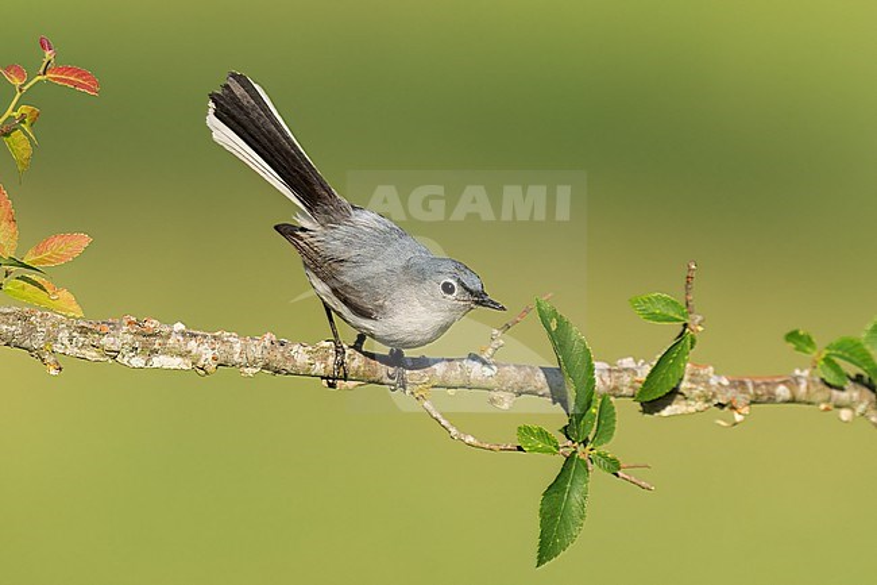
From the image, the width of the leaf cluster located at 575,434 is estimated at 2.4 cm.
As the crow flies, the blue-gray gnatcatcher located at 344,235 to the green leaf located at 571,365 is 11.6 cm.
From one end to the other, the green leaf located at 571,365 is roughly 3.6 cm.
